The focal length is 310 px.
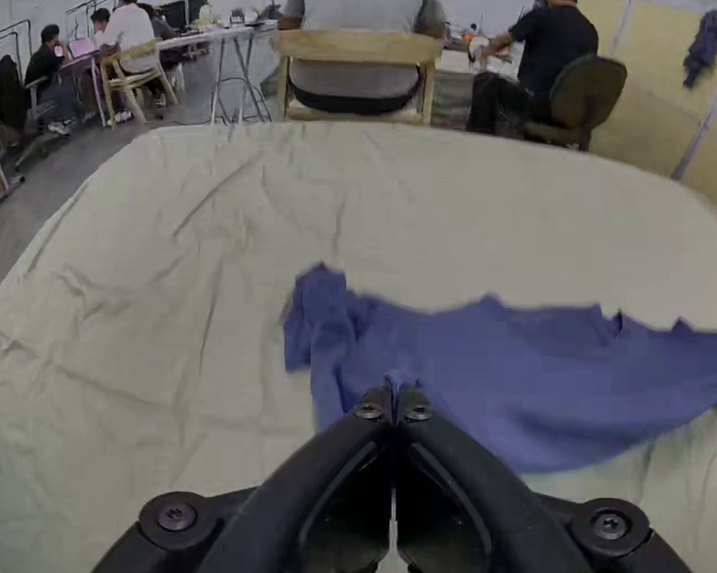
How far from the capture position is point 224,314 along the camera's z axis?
1.092ft

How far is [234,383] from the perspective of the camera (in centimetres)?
28.2

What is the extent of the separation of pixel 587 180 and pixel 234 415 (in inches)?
32.72

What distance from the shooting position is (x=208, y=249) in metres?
0.398

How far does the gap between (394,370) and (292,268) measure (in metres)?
0.188

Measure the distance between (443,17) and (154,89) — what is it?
9.918 feet

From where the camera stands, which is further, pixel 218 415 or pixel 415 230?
pixel 415 230

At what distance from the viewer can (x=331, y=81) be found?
30.86 inches

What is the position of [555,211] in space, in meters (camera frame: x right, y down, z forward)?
(0.362, -0.133, 0.489)

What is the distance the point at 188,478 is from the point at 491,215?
523mm

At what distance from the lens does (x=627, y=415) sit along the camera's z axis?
0.204m

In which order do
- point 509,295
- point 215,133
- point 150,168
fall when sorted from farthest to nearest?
point 215,133 > point 150,168 > point 509,295

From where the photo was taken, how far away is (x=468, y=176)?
55.4 cm

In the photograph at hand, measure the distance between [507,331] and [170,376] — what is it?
356 millimetres

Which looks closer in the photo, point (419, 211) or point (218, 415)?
point (218, 415)

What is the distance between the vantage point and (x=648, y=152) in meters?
1.181

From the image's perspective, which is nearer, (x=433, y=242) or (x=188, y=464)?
(x=188, y=464)

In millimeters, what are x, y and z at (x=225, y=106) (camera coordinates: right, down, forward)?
(-728, -914, 1387)

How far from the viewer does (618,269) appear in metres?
0.390

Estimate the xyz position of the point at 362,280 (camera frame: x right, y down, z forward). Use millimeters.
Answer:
(5, -7, 371)

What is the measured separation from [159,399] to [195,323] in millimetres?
94

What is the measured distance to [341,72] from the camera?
0.749m

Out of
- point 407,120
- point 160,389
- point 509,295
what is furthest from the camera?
point 407,120
